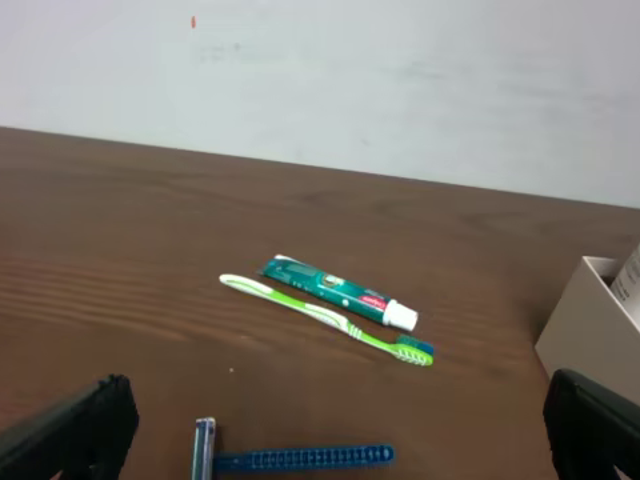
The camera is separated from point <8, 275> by 35.9 cm.
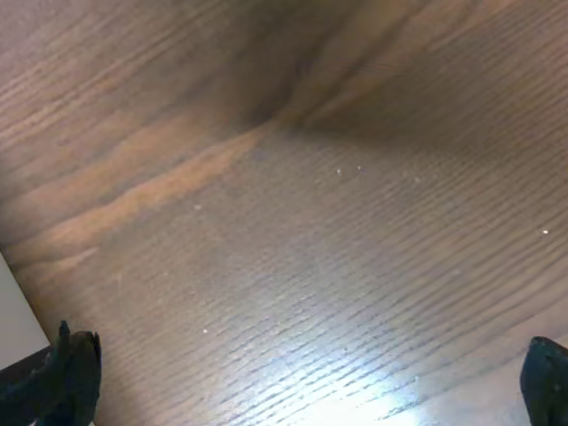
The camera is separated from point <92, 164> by 25.1 cm.
